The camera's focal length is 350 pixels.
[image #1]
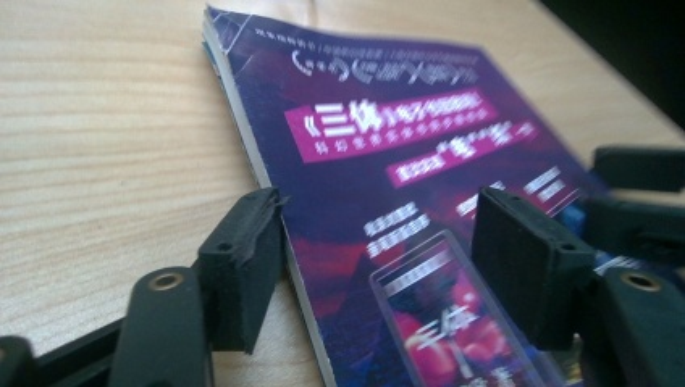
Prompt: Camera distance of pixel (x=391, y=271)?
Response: 118 mm

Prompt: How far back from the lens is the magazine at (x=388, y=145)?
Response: 153 mm

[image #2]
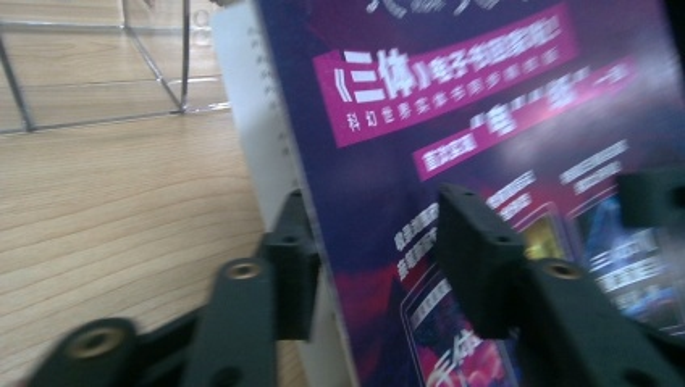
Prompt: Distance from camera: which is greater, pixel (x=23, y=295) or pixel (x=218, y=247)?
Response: pixel (x=218, y=247)

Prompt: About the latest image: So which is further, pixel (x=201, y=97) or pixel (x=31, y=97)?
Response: pixel (x=201, y=97)

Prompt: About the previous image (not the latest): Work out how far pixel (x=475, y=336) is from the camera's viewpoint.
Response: 115 mm

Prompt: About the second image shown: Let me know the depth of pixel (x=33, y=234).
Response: 152 mm

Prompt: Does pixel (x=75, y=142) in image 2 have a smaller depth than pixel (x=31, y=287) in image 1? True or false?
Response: false

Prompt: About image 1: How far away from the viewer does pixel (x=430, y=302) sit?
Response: 117 mm

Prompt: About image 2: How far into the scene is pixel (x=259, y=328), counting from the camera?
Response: 55 mm

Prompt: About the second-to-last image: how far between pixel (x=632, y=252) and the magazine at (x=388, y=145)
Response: 107 mm

